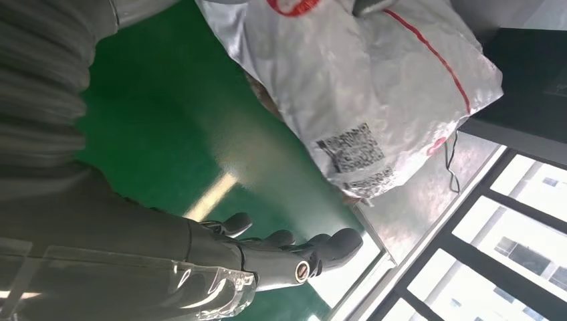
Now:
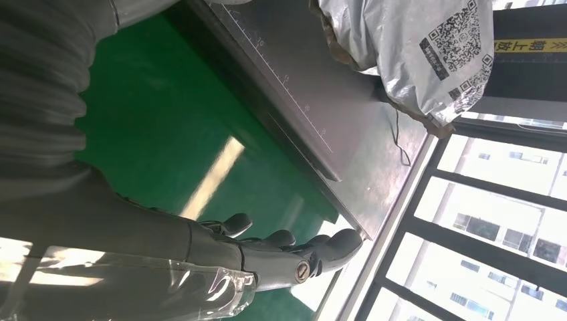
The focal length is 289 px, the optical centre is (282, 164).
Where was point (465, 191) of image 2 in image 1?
[515, 218]
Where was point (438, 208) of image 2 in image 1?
[481, 231]
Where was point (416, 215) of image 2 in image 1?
[454, 232]
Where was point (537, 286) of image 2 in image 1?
out of view
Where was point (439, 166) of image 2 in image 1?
[493, 187]
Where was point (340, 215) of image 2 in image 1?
[367, 233]
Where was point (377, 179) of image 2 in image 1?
[416, 203]
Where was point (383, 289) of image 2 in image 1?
[401, 300]
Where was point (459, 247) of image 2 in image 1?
[494, 276]
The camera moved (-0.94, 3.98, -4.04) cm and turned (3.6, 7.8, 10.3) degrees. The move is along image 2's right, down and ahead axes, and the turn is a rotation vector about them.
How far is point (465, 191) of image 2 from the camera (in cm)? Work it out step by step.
In image 1: (515, 218)
Lens distortion: small
Without the rotation = (515, 218) rotated by (-3.6, -7.8, -10.3) degrees = (465, 195)
Parallax in y = 195 − 191 = 4 px, too small to triangulate
Depth by eye ≈ 313.6 cm
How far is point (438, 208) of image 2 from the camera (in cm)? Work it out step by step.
In image 1: (481, 231)
Lens distortion: small
Without the rotation = (481, 231) rotated by (-3.6, -7.8, -10.3) degrees = (439, 213)
Parallax in y = 213 − 208 = 5 px, too small to triangulate
Depth by eye ≈ 317.6 cm
